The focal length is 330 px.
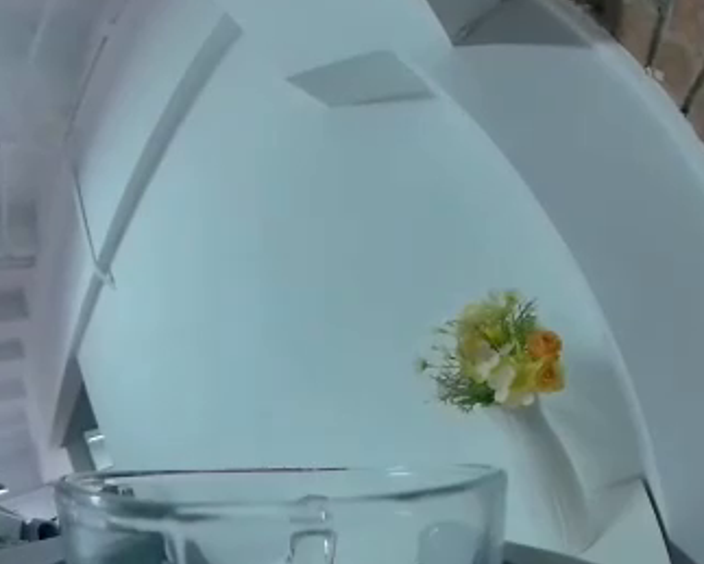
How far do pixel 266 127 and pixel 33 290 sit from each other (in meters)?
3.151

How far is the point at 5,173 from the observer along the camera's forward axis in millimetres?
1543

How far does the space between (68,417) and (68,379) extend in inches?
44.06

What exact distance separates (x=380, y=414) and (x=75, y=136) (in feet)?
7.135

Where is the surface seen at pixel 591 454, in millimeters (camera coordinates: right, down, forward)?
(313, 196, 345)

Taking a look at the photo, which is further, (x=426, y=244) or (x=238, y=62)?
(x=238, y=62)

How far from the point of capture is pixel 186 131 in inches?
38.63

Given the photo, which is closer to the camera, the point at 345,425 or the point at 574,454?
the point at 574,454

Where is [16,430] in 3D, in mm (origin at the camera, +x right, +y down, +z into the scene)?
(-4820, 1899, 2925)

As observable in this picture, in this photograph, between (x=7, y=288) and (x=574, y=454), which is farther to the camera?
(x=7, y=288)

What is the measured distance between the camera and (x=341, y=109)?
0.686 metres

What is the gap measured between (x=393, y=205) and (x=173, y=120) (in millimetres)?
862

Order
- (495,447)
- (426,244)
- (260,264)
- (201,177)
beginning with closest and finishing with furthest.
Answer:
(495,447)
(426,244)
(260,264)
(201,177)

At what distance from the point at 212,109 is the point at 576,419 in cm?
110.9

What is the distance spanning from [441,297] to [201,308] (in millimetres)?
699

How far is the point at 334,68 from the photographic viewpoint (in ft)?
1.764

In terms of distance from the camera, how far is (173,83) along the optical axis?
0.936 metres

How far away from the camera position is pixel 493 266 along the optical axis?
52.9 cm

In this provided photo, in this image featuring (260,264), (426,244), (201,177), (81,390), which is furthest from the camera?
(81,390)

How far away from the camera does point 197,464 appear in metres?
0.968

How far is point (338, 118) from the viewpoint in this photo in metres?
0.690

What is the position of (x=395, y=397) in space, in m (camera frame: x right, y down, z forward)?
(0.088, 0.217, 0.607)

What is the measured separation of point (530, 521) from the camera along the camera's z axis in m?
0.345
